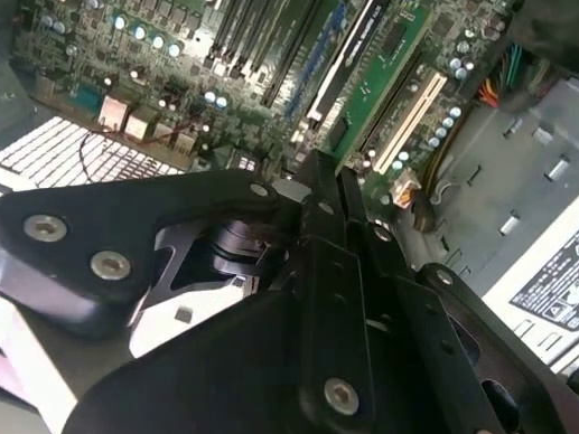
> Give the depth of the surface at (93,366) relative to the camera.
Approximately 7.0 cm
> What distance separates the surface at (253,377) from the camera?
Approximately 7.2 cm
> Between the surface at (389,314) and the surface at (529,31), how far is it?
Approximately 23.1 cm
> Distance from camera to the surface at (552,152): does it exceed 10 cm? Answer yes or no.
Yes
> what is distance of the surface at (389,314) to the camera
Approximately 10.1 cm
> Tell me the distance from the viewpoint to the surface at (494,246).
Approximately 24.7 cm
